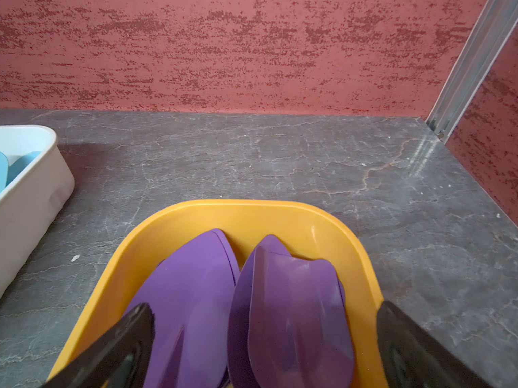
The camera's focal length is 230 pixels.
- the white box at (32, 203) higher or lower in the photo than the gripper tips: higher
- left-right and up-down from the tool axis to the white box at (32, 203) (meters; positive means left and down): (0.216, 0.020)
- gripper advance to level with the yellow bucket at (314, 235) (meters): 0.082
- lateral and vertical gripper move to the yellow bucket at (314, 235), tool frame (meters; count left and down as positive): (-0.040, 0.024)
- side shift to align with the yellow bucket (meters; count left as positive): -0.040
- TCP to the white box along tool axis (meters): 0.120
